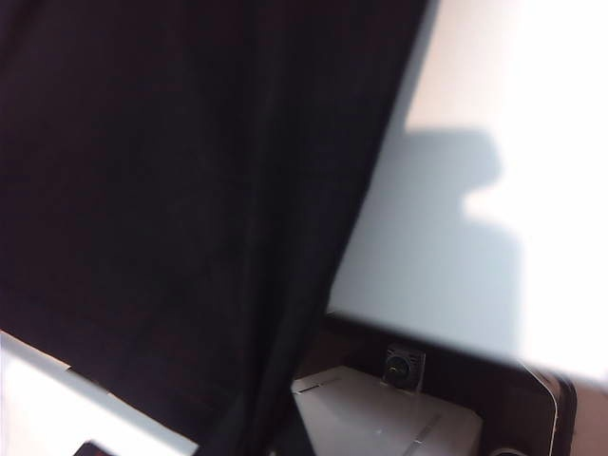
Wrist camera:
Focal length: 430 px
Can you tell how far the cloth @ 172,190 is from the camera?
(A) 26.1 centimeters (B) 14.9 centimeters
Answer:
(A) 26.1 centimeters
Depth to pixel 543,278, please.
(A) 3.7 centimeters (B) 16.9 centimeters (C) 10.2 centimeters (D) 6.1 centimeters
Answer:
(B) 16.9 centimeters
Pixel 483,32 is how far from the cloth @ 172,190?
(A) 1.8 centimeters (B) 8.4 centimeters (C) 18.4 centimeters (D) 3.9 centimeters
Answer:
(C) 18.4 centimeters
